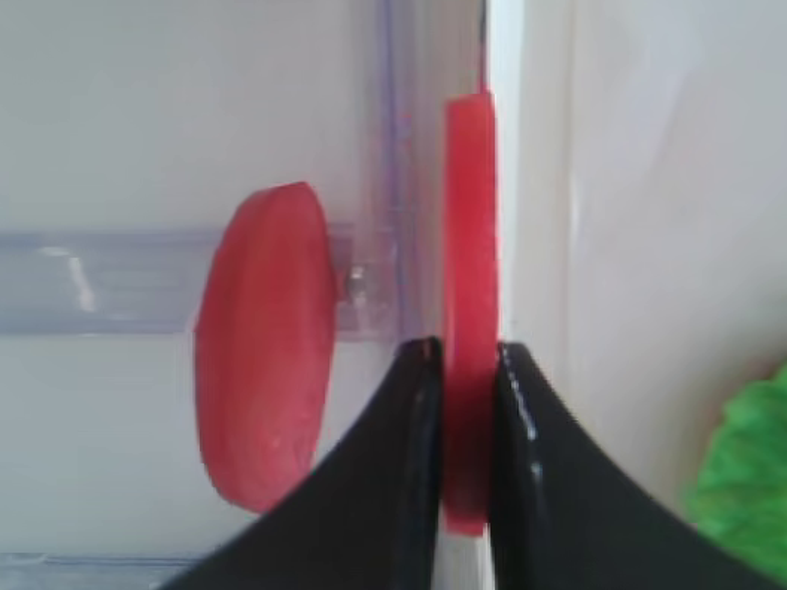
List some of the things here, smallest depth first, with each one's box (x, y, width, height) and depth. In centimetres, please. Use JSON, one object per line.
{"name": "red oval object", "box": [443, 92, 55, 444], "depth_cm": 9.8}
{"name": "red oval object", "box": [195, 183, 142, 330], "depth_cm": 16.1}

